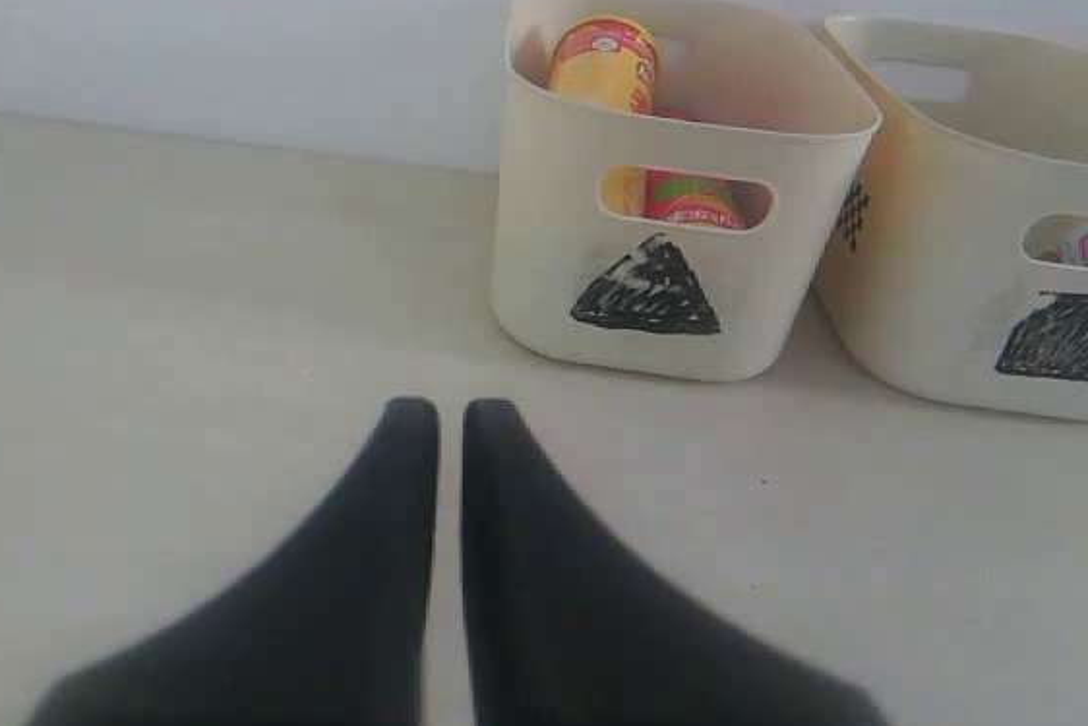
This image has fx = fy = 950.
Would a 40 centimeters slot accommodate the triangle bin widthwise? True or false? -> true
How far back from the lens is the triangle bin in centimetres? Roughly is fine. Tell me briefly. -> Relative to the camera, the triangle bin sits at a depth of 46 centimeters.
